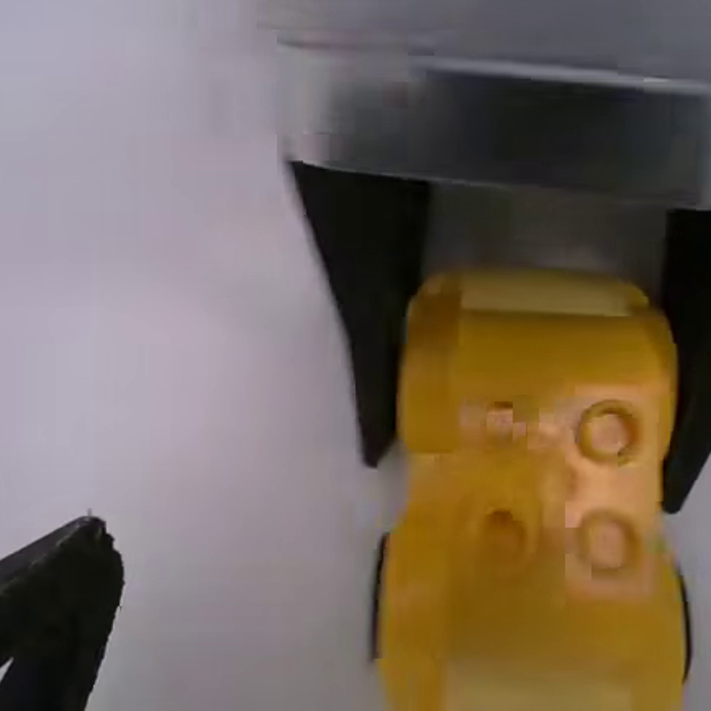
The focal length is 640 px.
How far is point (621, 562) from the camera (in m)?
0.118
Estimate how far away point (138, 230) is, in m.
0.185
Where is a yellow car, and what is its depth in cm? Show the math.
Location: (539, 498)
Endpoints: (405, 489), (661, 489)
Apparent size = 661 - 405 = 256 px
Actual size ~ 5.0 cm
Distance = focal length * actual size / apparent size = 640 * 5.0 / 256 = 12.5 cm
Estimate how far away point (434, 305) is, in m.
0.141
